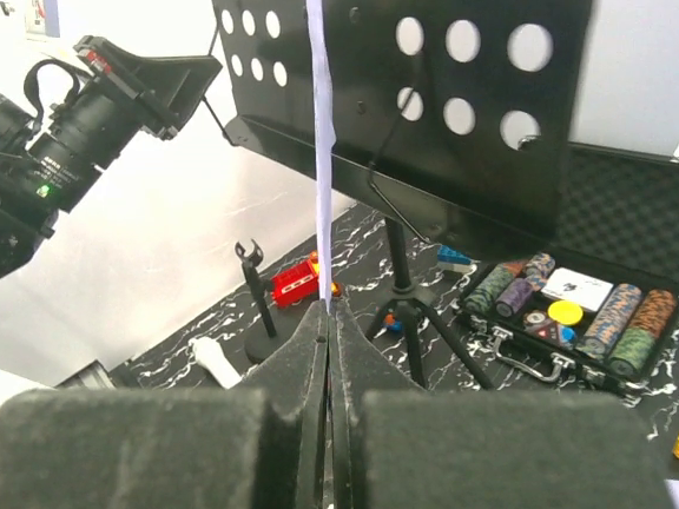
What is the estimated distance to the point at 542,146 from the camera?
237 millimetres

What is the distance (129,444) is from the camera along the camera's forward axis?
0.031 metres

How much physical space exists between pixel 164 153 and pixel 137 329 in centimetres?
36.5

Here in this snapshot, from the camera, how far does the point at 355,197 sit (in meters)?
0.365

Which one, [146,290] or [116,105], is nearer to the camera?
[116,105]

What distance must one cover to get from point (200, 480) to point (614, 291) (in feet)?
2.796

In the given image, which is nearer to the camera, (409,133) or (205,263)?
(409,133)

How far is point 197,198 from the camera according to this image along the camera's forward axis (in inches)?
37.09

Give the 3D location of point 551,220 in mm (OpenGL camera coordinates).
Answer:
(115, 18, -252)

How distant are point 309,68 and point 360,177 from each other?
4.39 inches

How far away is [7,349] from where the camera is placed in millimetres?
793

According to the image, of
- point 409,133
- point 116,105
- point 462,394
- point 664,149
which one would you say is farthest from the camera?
point 664,149

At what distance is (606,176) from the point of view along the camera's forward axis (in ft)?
2.388

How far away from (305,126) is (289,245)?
744 mm

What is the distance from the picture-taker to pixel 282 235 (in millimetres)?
1128

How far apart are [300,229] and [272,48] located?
2.464ft

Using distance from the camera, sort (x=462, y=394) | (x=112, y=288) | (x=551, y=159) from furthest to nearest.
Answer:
(x=112, y=288)
(x=551, y=159)
(x=462, y=394)

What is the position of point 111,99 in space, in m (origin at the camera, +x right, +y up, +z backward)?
(-0.192, 0.130, -0.381)

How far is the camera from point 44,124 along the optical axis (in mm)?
386

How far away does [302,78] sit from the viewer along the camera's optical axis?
404 millimetres

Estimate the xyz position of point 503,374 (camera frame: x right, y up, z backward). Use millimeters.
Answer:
(252, -184, -713)

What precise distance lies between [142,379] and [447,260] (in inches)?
24.57

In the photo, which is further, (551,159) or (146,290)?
(146,290)
